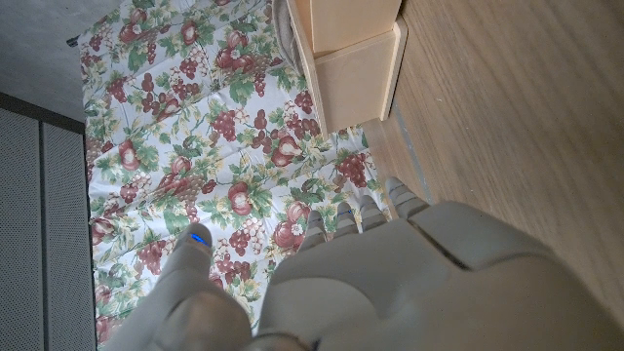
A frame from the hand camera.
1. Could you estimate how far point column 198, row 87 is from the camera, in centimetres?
72.0
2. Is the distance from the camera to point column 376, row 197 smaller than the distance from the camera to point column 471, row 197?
No.
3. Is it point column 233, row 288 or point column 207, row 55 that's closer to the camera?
point column 233, row 288
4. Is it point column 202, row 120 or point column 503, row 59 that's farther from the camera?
point column 202, row 120
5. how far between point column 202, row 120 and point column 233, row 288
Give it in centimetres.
47.2
